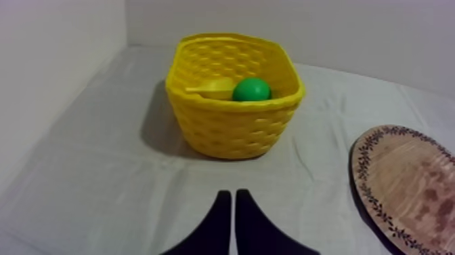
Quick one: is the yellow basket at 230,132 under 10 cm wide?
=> No
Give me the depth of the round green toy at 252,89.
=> 43.3 cm
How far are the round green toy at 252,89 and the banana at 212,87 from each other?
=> 10.7 cm
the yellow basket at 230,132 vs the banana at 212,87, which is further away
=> The banana
